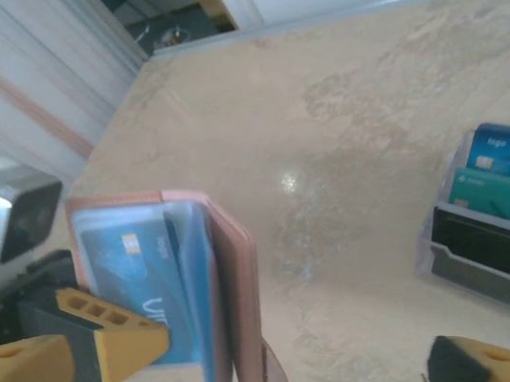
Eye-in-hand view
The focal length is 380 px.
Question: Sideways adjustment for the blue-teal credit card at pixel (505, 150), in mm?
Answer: Right 196 mm.

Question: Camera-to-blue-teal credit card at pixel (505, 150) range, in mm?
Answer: 288 mm.

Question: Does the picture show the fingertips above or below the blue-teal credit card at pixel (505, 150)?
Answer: Below.

